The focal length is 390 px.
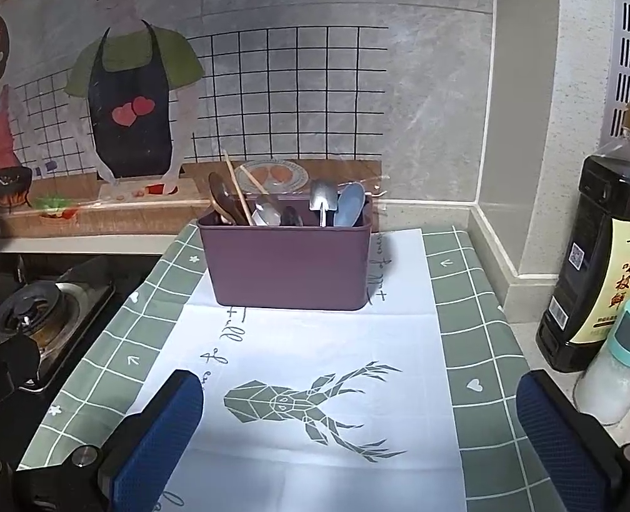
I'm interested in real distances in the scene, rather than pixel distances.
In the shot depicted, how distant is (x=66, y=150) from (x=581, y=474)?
2.541ft

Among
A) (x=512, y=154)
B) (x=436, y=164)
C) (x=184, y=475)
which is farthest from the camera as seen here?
(x=436, y=164)

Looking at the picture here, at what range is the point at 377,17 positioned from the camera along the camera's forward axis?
432 mm

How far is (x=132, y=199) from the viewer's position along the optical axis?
61.7 cm

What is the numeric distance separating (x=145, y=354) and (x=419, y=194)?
432mm

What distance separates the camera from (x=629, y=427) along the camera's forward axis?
0.803 feet

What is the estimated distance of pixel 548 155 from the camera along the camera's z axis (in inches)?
12.24

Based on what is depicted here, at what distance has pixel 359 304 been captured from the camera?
434mm

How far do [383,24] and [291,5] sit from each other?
0.413 ft

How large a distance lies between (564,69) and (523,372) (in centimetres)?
29.0

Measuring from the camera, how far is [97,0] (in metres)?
0.440

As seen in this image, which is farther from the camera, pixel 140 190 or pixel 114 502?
pixel 140 190

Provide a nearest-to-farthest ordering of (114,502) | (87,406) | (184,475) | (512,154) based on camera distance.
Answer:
(114,502) → (184,475) → (87,406) → (512,154)

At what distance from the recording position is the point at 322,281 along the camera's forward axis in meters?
0.420

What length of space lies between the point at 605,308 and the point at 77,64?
31.37 inches

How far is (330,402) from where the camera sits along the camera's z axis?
32.7cm

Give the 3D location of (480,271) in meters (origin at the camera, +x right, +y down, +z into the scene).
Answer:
(0.205, 0.019, 0.446)

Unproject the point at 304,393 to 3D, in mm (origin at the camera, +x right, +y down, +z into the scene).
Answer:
(-11, 126, 338)

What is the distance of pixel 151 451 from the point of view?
0.073 meters

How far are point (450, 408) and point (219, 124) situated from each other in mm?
480

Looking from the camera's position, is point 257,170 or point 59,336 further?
point 257,170

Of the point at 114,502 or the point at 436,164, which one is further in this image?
the point at 436,164

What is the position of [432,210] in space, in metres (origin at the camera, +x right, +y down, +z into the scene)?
(0.175, -0.068, 0.554)
